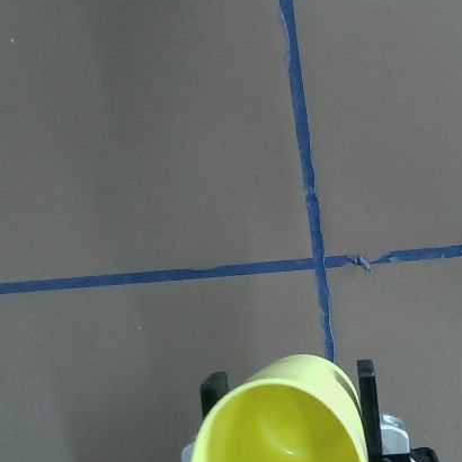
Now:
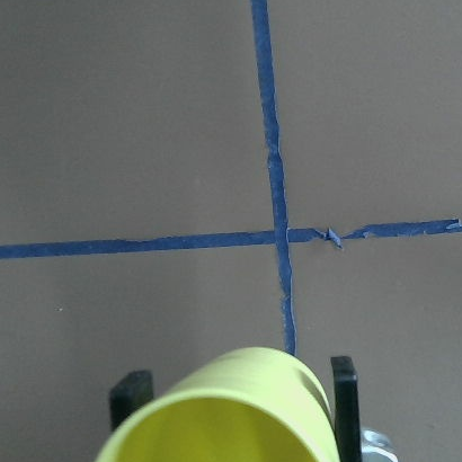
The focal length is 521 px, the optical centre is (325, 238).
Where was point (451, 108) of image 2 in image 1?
[460, 151]
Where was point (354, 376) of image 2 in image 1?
[373, 373]
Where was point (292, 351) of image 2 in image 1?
[331, 358]
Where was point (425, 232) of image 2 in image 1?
[443, 256]
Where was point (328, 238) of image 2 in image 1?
[359, 263]
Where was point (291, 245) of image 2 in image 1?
[328, 270]
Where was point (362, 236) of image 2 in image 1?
[388, 260]
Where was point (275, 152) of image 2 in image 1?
[312, 193]
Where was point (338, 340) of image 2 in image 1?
[371, 351]
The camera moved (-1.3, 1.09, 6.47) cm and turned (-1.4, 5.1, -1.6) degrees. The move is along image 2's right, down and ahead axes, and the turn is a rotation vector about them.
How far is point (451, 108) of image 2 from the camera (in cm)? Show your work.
Same point in image 1: (460, 151)
Lens distortion: small
Without the rotation = (460, 151) rotated by (1.4, -5.1, 1.6) degrees = (414, 143)
Parallax in x = 414 - 451 = -37 px
Pixels from centre = 414 - 325 = 89 px
Depth = (focal length × move right - pixels from centre × move ahead) / parallax = (521 × (-1.3) - 89 × 6.47) / (-37) = (-677.3 - 575.83) / (-37) = -1253.13 / (-37) = 33.9 cm
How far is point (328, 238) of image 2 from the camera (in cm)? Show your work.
Same point in image 1: (359, 263)
Lens distortion: small
Without the rotation = (359, 263) rotated by (1.4, -5.1, 1.6) degrees = (312, 251)
Parallax in x = 312 - 328 = -16 px
Pixels from centre = 312 - 325 = -13 px
Depth = (focal length × move right - pixels from centre × move ahead) / parallax = (521 × (-1.3) - (-13) × 6.47) / (-16) = (-677.3 - (-84.11)) / (-16) = -593.19 / (-16) = 37.1 cm
